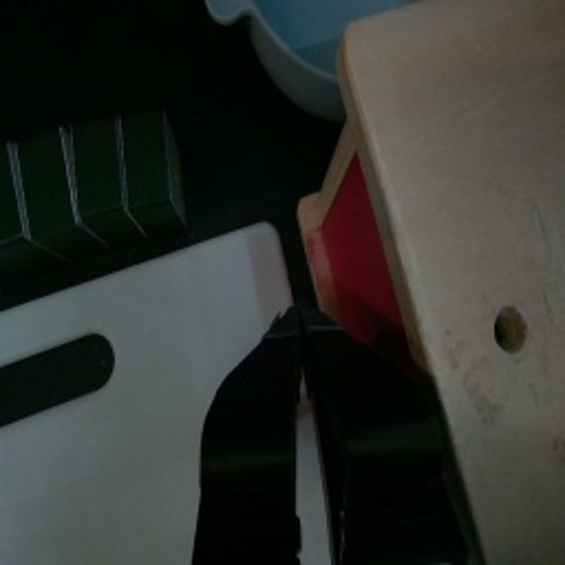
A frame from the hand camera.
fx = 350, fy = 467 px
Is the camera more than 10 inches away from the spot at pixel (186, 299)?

nope

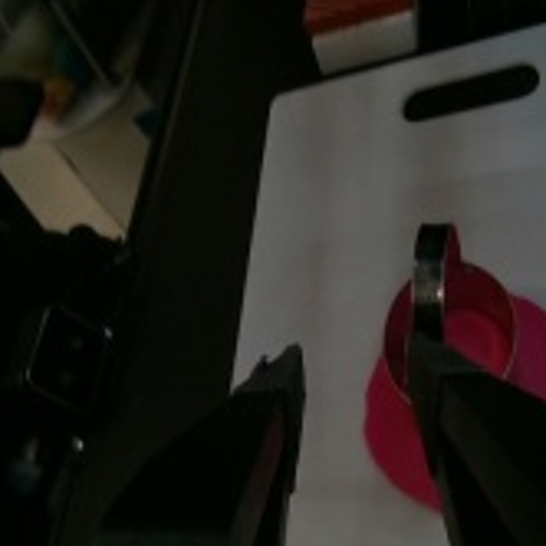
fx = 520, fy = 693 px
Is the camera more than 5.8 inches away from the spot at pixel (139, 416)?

yep

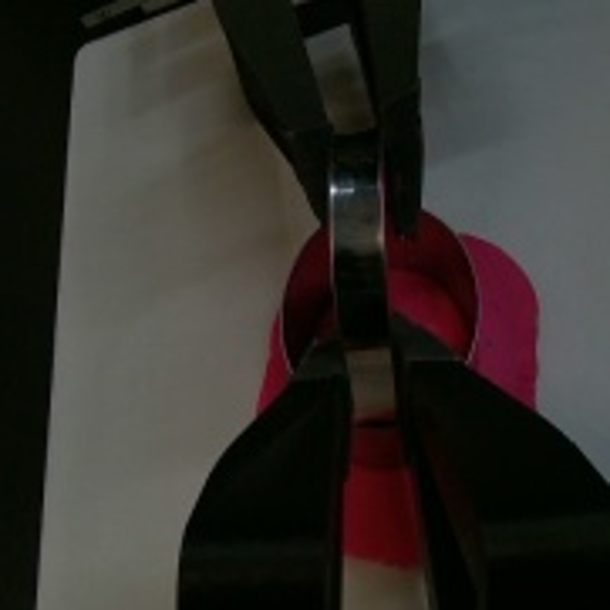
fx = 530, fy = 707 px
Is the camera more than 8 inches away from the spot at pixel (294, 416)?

nope

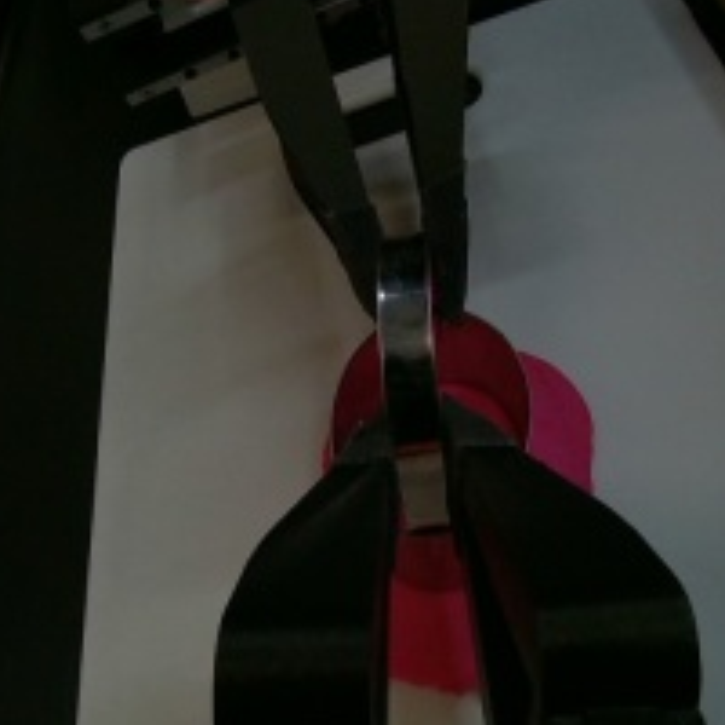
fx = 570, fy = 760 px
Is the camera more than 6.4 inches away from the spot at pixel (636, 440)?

yep

